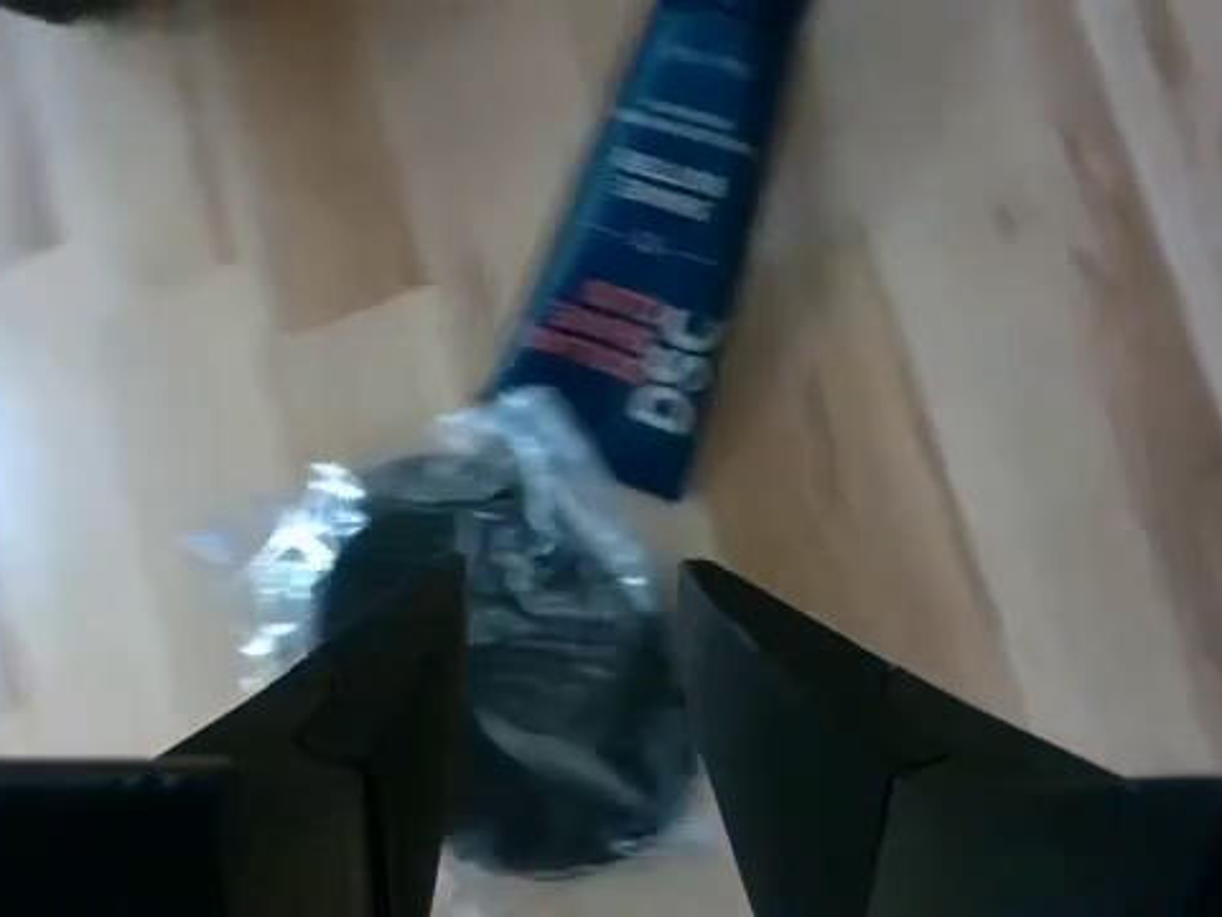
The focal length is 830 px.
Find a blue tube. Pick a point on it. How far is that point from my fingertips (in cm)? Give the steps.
Where the fingertips would meet: at (575, 610), depth ≈ 11.0 cm
Blue tube: at (622, 332), depth ≈ 15.9 cm
Forward = object depth − fingertip depth = 15.9 − 11.0 = 4.9 cm
Right of the fingertips ≈ 1.4 cm
Down from the fingertips ≈ -4.5 cm
Distance = √(forward² + right² + down²) = √(4.9² + 1.4² + (-4.5)²) = 6.8 cm
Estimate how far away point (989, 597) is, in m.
0.15
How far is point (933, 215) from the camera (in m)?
0.16
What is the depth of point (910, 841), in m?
0.06
